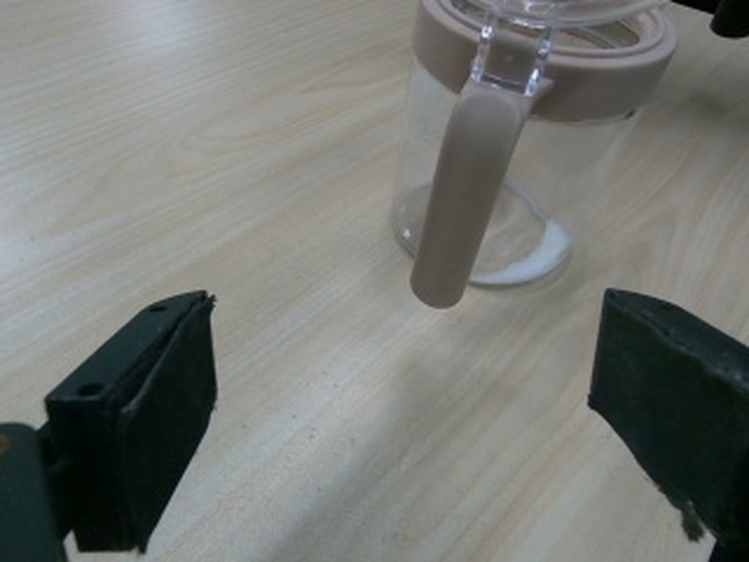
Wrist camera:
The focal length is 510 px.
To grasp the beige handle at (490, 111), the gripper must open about 17 mm.
